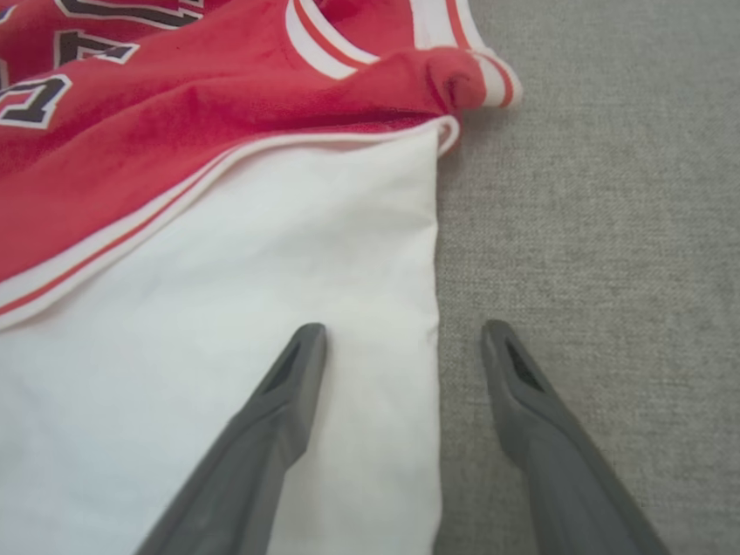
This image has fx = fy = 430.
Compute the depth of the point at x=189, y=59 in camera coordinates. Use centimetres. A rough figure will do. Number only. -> 17
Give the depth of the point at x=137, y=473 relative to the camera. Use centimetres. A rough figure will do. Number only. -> 10
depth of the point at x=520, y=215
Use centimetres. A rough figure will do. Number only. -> 11
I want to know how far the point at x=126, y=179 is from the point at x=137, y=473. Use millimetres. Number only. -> 91
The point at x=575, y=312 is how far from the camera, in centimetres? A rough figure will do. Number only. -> 10
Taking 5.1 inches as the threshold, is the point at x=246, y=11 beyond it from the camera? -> Yes.
